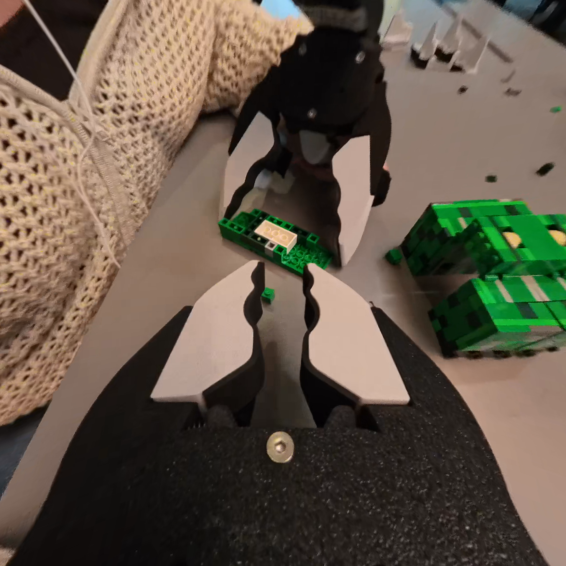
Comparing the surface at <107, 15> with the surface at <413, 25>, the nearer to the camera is the surface at <107, 15>.
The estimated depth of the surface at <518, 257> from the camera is 12 cm.
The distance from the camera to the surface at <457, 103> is 35 cm.
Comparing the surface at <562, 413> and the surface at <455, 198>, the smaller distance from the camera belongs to the surface at <562, 413>.
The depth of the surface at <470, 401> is 15 cm.
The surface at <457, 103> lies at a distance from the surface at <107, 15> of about 43 cm.
